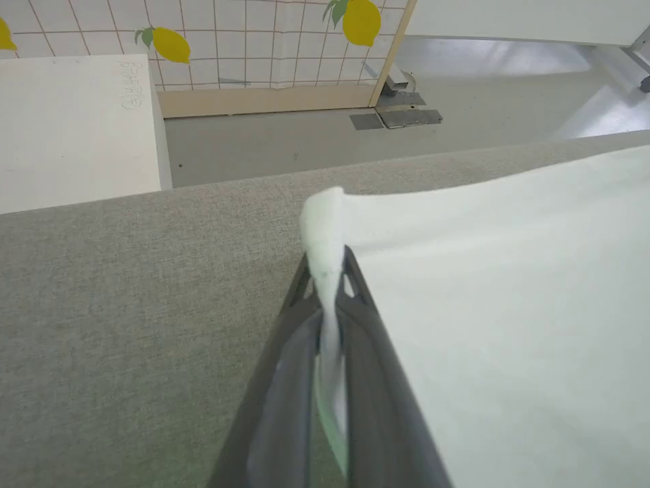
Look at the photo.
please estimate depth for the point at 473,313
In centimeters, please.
approximately 14.8 centimeters
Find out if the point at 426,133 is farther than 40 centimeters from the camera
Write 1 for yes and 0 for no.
1
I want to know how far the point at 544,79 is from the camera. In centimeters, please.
approximately 108.1 centimeters
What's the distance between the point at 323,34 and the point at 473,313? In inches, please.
approximately 23.9 inches
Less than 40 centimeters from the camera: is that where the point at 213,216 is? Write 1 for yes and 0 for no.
1
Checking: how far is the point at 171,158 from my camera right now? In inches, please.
approximately 24.3 inches
